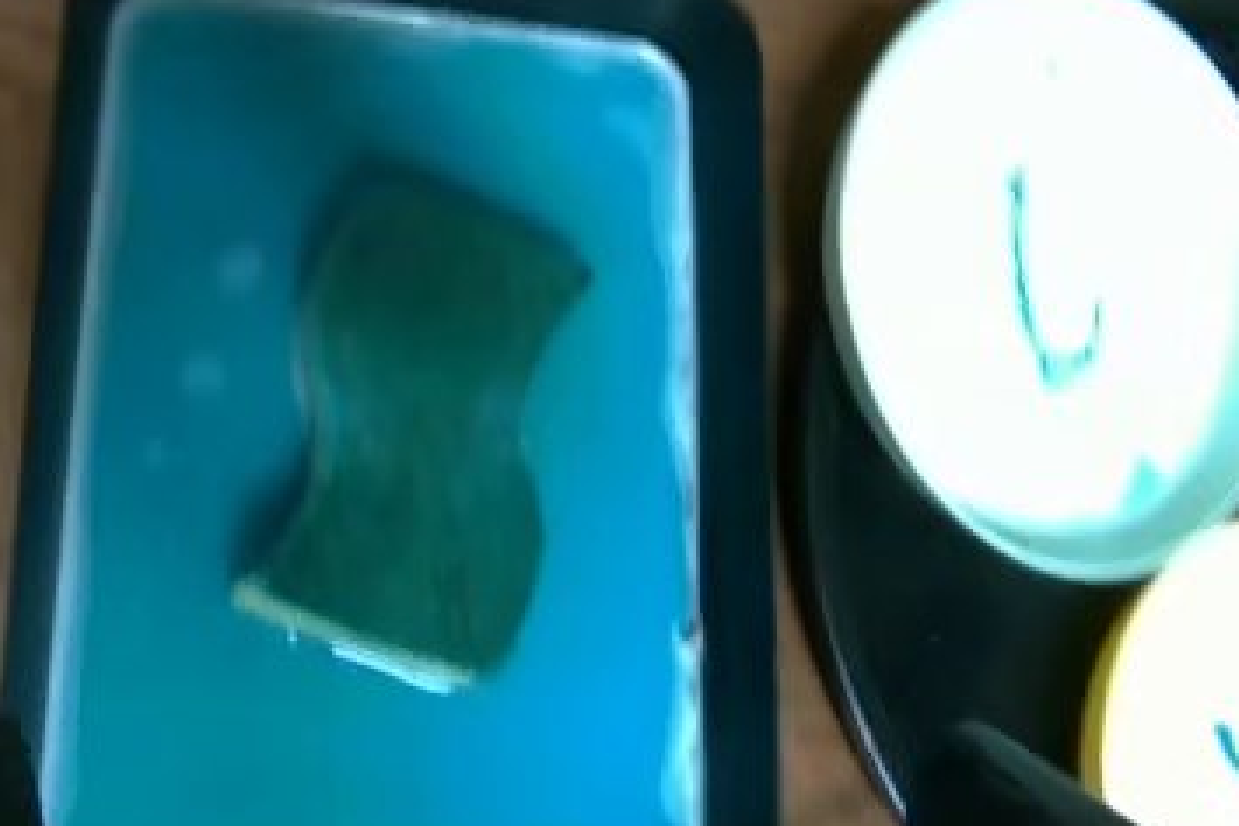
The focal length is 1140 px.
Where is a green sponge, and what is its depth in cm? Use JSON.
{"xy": [393, 572], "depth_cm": 28.2}
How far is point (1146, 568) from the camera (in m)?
0.339
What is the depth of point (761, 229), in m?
0.330
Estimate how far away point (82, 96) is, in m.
0.307
